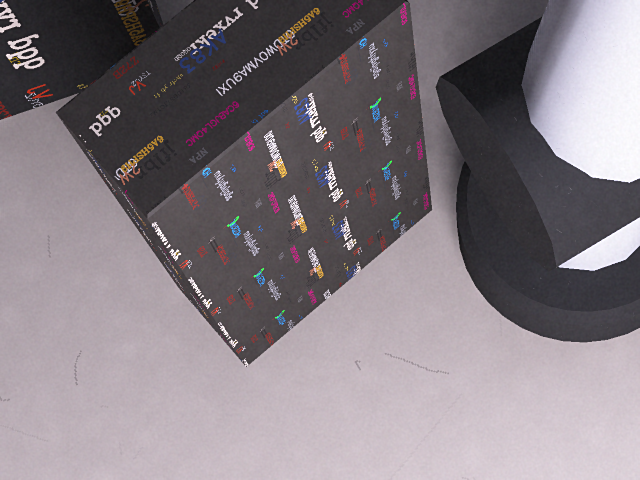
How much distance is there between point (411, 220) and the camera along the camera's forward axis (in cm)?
62.0

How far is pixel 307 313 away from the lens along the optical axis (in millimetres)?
619

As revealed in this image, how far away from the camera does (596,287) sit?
578 mm

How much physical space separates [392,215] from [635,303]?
9.4 centimetres

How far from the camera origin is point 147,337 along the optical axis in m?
0.626

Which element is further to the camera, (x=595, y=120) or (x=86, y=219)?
(x=86, y=219)

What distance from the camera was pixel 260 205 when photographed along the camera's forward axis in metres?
0.492

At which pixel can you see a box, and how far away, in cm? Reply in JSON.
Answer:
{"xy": [263, 152], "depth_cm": 46.1}

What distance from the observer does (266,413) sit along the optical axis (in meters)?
0.613

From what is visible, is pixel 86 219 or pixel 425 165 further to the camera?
pixel 86 219

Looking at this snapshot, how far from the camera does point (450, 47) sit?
0.649 metres

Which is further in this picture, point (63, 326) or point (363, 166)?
point (63, 326)

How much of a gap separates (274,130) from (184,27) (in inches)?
1.52

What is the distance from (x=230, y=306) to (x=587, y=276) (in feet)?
0.431

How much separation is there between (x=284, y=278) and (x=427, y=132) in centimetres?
10.8

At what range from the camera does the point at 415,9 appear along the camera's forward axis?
2.151 feet

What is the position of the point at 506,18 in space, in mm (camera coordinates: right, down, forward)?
(76, -90, 650)

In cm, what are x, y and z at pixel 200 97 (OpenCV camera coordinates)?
(-3.3, -4.0, 44.7)
